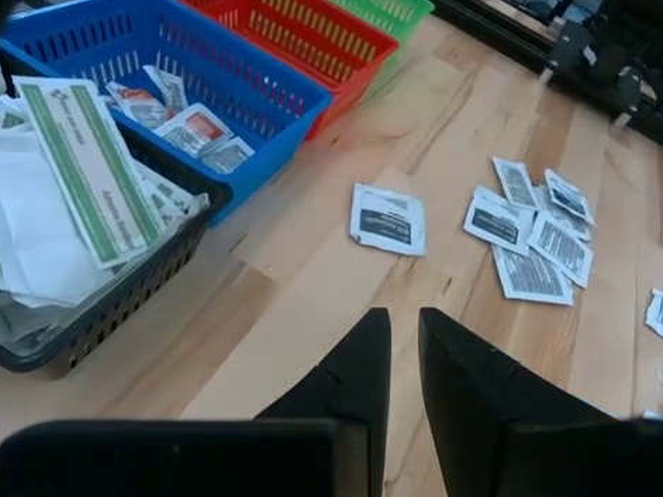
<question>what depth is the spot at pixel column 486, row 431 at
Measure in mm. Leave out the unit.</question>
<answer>63</answer>
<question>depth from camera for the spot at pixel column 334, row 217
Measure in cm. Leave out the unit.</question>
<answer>30.4</answer>
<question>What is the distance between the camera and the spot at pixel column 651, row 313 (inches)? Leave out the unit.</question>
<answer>12.9</answer>
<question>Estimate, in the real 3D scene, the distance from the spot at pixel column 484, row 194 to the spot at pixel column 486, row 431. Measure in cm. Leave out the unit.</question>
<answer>32.0</answer>
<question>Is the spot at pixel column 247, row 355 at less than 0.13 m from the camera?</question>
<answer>nope</answer>
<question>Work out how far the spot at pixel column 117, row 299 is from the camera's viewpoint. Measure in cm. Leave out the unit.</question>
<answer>18.0</answer>
